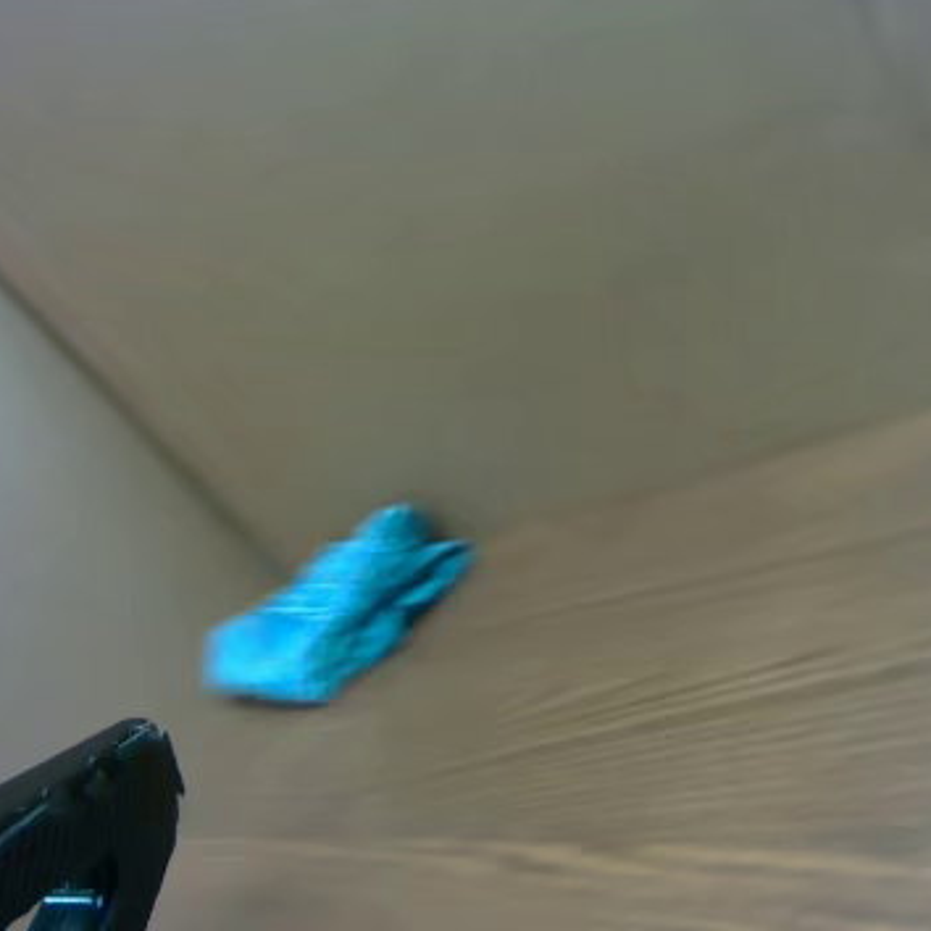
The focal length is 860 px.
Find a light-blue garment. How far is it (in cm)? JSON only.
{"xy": [298, 645], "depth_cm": 79.3}
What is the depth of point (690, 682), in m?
0.483
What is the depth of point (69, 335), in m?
1.009
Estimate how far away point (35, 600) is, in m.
0.918
